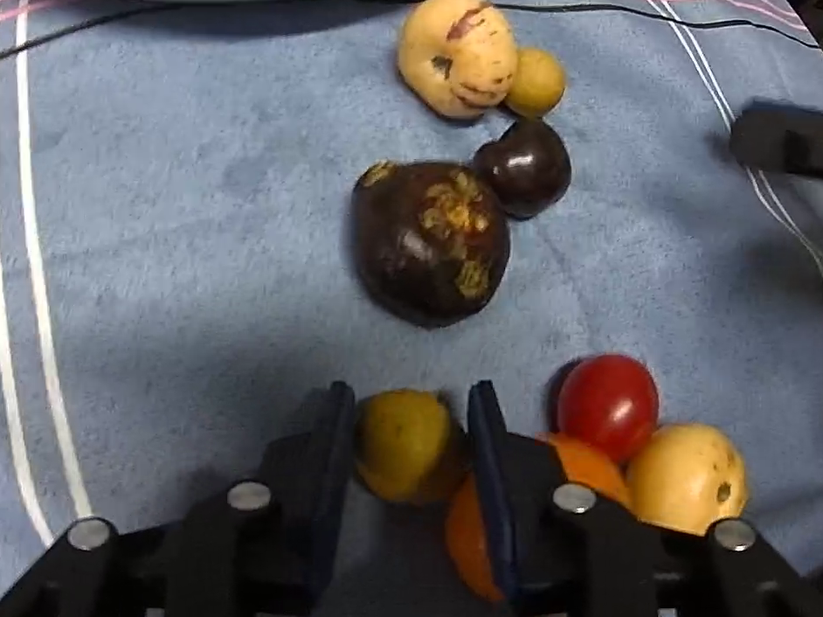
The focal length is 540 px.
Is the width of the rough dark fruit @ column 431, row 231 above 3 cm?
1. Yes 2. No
1
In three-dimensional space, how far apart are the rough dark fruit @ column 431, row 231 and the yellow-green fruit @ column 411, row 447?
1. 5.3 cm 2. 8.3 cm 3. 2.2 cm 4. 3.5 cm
1
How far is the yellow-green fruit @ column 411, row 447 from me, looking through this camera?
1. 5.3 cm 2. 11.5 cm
2
